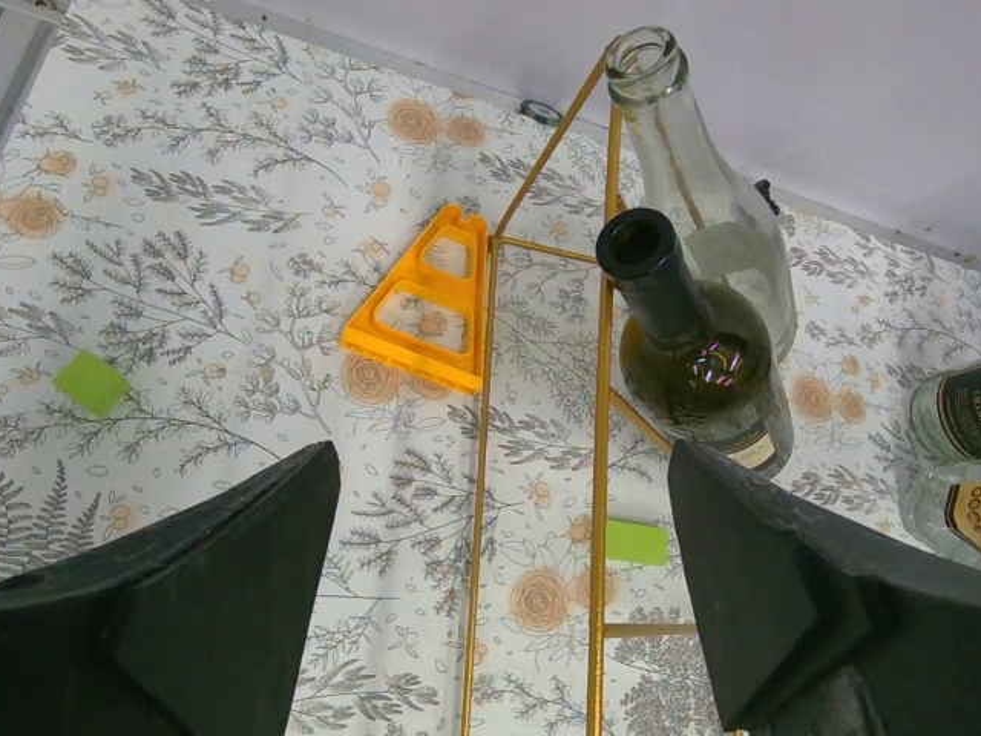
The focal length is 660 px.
Prompt: If the left side of the image is trimmed away right up to the gripper, is the green cube at pixel (92, 384) removed?
Response: yes

Prompt: If something were placed exactly halfway between the dark green wine bottle at pixel (698, 364) and the green cube at pixel (92, 384), would it appear to the right of the dark green wine bottle at pixel (698, 364)?
Response: no

Prompt: Suppose a half-photo thumbnail must include the dark green wine bottle at pixel (698, 364). Which half, left or right, should it show?
Response: right

